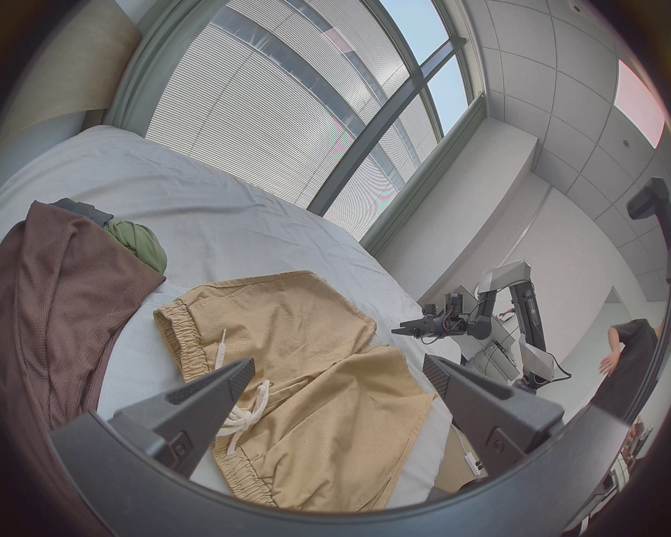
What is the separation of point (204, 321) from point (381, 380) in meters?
0.348

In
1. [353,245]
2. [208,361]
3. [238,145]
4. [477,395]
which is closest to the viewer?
[477,395]

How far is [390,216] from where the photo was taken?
6.403 feet

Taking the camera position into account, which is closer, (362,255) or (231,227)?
(231,227)

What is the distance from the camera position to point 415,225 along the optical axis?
2.131 metres

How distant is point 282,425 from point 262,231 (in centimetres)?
54.1

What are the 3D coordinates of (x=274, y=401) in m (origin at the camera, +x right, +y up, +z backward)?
(-0.072, -0.158, -0.181)

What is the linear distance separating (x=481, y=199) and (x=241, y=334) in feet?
8.315

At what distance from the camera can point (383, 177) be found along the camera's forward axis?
5.554ft

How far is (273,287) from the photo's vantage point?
1.257 ft

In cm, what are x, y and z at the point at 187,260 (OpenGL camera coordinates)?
(-27.1, 1.6, -27.7)

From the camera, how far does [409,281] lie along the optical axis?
212.6 centimetres

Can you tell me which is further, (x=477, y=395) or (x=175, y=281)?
(x=175, y=281)

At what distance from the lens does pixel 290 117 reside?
3.165ft

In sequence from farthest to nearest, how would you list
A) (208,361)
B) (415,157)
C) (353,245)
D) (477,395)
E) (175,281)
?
(415,157), (353,245), (175,281), (208,361), (477,395)

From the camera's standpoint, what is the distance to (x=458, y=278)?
2359 millimetres

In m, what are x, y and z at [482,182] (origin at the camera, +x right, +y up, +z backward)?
(1.788, 1.060, -1.675)

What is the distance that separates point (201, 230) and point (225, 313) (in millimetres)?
271

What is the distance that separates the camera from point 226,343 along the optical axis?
0.183 meters

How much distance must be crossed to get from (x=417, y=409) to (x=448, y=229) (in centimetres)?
214.0

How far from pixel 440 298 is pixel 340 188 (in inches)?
82.06

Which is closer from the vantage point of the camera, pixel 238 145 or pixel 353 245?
pixel 238 145

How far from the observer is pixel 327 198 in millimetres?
1500
